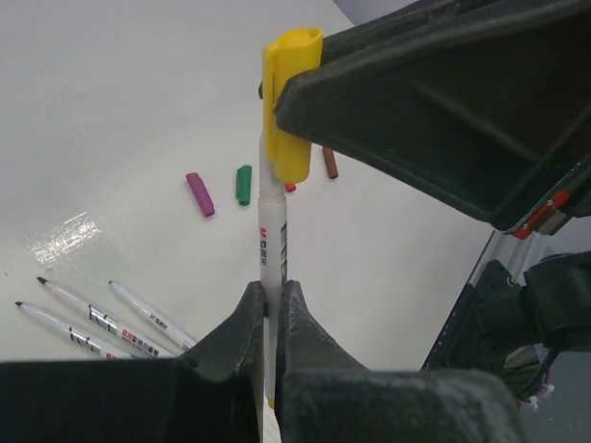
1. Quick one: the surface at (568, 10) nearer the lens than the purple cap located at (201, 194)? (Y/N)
Y.
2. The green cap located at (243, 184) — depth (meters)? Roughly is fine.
About 0.36 m.
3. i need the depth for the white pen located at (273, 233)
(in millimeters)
Approximately 129 mm.
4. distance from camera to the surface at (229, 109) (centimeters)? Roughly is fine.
Its depth is about 41 cm.
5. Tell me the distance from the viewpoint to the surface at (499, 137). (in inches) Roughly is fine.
Looks like 4 in.
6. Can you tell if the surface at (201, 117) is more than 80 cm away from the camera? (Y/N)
N.
